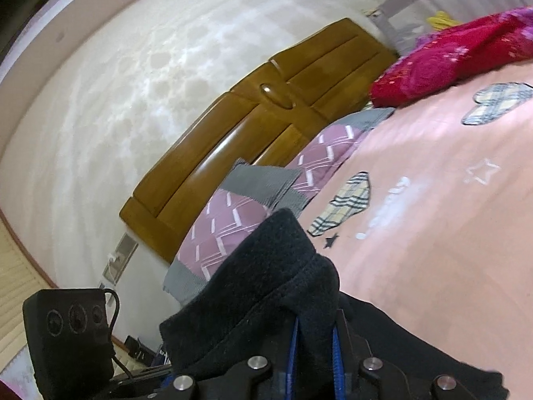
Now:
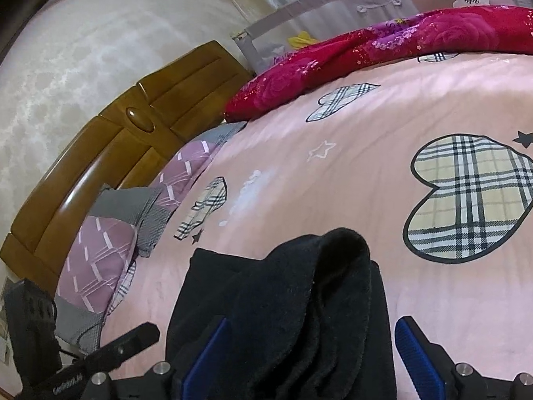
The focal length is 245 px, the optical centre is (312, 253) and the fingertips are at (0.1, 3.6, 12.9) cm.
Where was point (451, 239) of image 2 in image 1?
out of view
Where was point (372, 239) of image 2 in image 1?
[521, 343]
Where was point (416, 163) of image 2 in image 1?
out of view
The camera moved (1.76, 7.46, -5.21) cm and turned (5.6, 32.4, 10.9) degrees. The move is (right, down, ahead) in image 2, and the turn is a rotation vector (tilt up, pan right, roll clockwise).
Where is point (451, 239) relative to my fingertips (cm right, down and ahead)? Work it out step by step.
In image 1: out of view, so can't triangulate
Depth by eye ≈ 19.6 cm
Right of the camera ≈ 12.6 cm
Down from the camera ≈ -1.2 cm
Offset = (right, down, depth) - fingertips = (12.6, -1.2, 19.6) - (0.1, 3.6, 12.9) = (12.5, -4.8, 6.7) cm
Between the fingers? no
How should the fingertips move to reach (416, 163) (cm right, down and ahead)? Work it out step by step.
In image 1: out of view, so can't triangulate
Depth by eye ≈ 27.6 cm
Right of the camera ≈ 13.2 cm
Down from the camera ≈ -11.4 cm
Offset = (right, down, depth) - fingertips = (13.2, -11.4, 27.6) - (0.1, 3.6, 12.9) = (13.1, -15.0, 14.7) cm
Between the fingers? no
